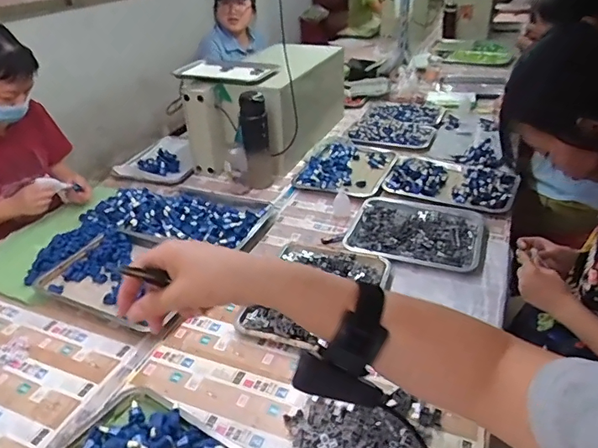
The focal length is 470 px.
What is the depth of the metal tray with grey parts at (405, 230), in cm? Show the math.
Edge pixels: (350, 226), (483, 252)
Physical size ≈ 33.5 cm
Size in the image = sqrt((483 - 350)^2 + (252 - 226)^2) = 136 px
Distance from the camera = focal length * physical size / size in the image = 470 * 33.5 / 136 = 115.8 cm
